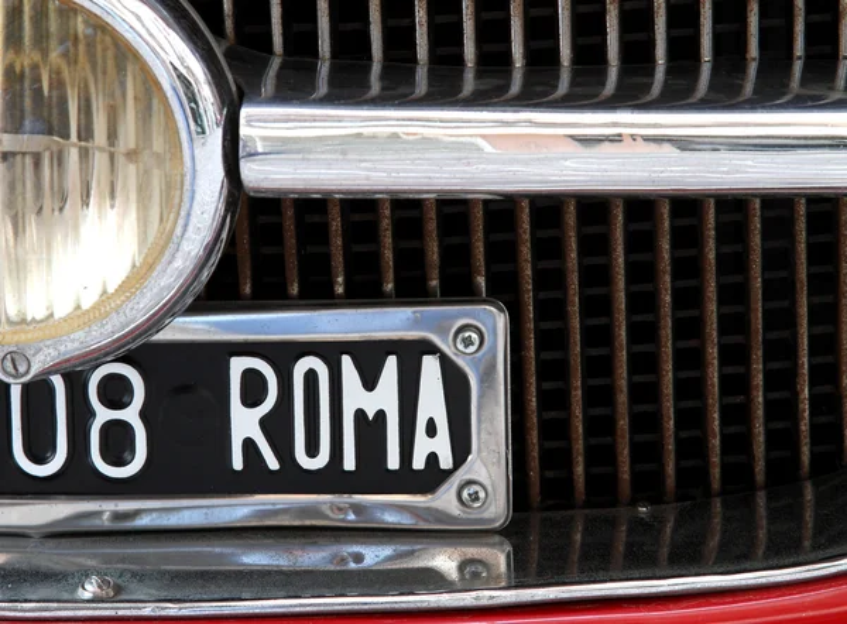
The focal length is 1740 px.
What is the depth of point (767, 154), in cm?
48.8
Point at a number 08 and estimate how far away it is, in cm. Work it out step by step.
Position in the image: (117, 417)
Edges: (115, 363), (120, 477)
Span in pixels = √((120 - 115)² + (477 - 363)²) = 114 px
Real span ≈ 3.5 cm
Depth = focal length · real span / span in pixels = 1740 · 3.5 / 114 = 53.4 cm
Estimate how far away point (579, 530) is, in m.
0.551
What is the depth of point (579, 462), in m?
0.562
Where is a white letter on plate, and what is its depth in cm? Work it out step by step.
Position in the image: (250, 414)
Edges: (243, 469), (250, 357)
Span in pixels = √((250 - 243)² + (469 - 357)²) = 112 px
Real span ≈ 3.5 cm
Depth = focal length · real span / span in pixels = 1740 · 3.5 / 112 = 54.4 cm
